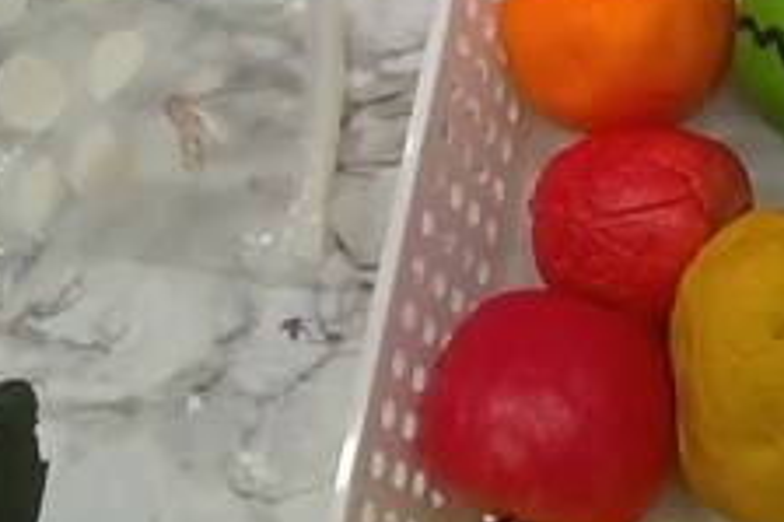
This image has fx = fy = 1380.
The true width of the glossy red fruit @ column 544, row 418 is 7.2 centimetres.
